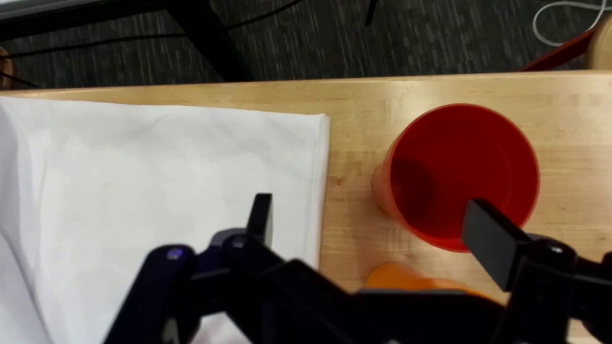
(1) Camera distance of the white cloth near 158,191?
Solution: 14.4 inches
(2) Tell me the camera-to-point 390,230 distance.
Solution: 14.0 inches
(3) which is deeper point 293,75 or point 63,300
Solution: point 293,75
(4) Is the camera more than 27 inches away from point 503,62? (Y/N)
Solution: Y
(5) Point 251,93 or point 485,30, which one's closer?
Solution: point 251,93
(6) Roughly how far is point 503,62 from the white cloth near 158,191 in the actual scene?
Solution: 58.2 inches
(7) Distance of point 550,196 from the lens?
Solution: 13.9 inches
